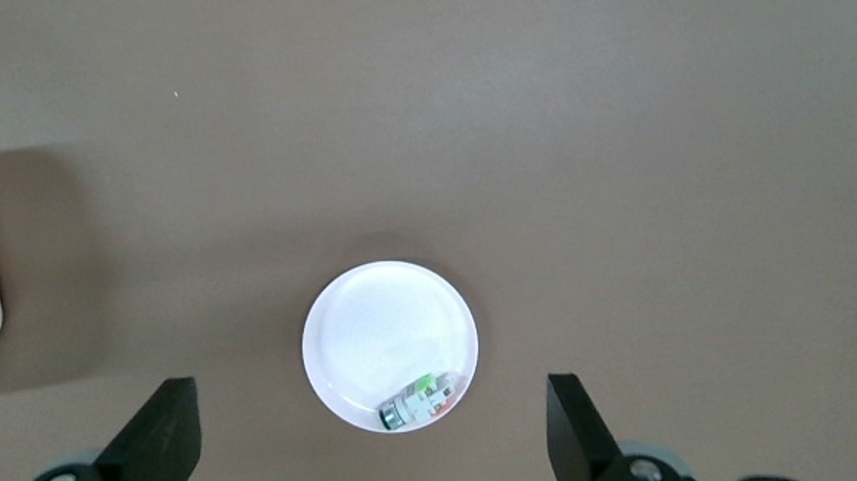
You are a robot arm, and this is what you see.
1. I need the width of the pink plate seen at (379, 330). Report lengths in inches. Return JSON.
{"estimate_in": 7.3}
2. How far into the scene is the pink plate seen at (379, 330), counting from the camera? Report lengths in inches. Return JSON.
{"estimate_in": 24.8}
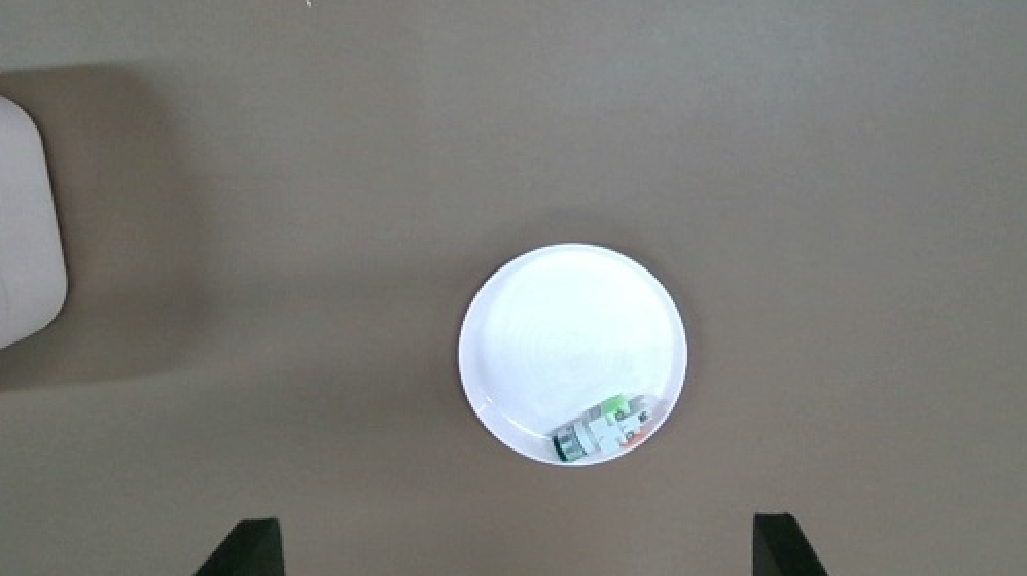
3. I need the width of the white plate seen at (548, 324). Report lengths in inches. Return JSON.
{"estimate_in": 7.4}
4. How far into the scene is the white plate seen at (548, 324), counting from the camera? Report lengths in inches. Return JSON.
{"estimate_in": 25.6}
